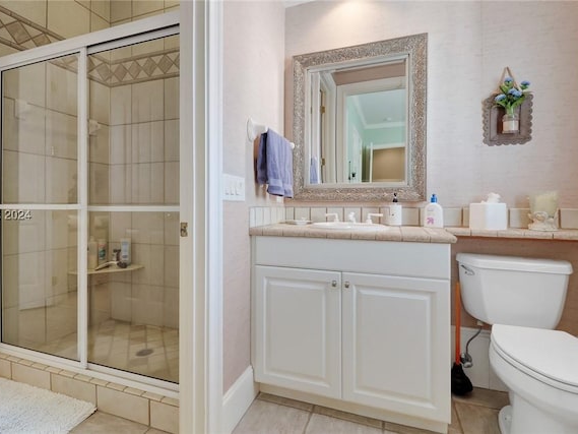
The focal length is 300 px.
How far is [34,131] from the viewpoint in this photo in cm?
174

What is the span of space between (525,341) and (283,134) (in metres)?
1.63

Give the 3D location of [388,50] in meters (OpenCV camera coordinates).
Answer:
(0.59, -1.00, 1.80)

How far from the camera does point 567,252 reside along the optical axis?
1535 mm

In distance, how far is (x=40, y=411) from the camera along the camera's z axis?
129 centimetres

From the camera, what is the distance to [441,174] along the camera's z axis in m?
1.75

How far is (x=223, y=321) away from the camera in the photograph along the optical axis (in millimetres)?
1229

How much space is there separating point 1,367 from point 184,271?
1348 mm

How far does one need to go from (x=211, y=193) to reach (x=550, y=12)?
6.45ft

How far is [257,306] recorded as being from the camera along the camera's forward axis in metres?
1.45

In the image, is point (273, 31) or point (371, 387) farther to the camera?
point (273, 31)

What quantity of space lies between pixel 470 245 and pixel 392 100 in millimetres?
954

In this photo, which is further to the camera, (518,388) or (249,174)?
(249,174)

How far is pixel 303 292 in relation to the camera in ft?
4.53

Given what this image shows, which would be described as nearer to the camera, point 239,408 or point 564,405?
point 564,405

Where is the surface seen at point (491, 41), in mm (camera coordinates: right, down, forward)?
(1104, -963, 1670)

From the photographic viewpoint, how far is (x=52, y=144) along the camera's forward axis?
5.77ft

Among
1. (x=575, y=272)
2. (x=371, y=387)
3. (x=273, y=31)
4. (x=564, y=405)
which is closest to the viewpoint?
(x=564, y=405)

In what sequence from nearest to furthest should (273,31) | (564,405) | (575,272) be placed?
(564,405) → (575,272) → (273,31)

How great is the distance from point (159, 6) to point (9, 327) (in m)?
2.34

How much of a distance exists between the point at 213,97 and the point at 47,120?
1356 millimetres

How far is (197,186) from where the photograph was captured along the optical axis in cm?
111

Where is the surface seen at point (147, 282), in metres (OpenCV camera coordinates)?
(-0.98, 0.45, 2.00)
